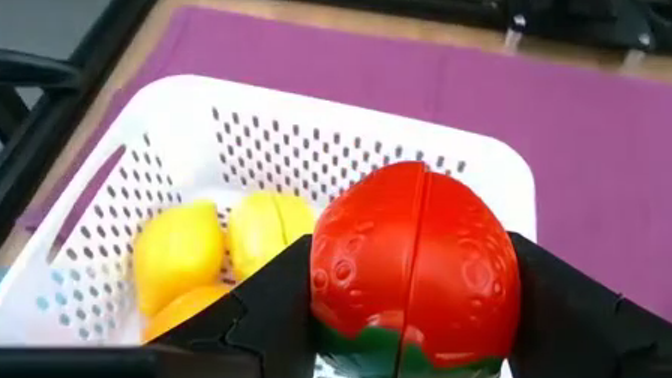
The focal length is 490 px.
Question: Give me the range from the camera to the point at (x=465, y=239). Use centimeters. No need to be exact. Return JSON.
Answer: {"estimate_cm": 8}

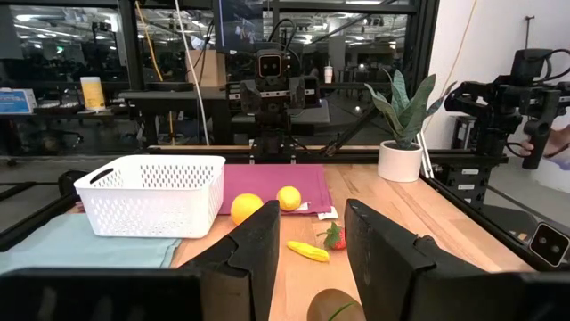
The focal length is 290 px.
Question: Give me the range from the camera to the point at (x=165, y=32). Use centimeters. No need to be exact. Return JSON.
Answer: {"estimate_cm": 256}

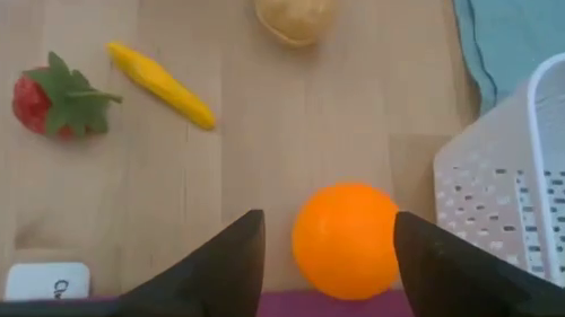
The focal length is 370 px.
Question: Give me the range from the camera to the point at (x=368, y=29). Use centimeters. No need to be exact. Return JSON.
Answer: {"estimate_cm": 23}

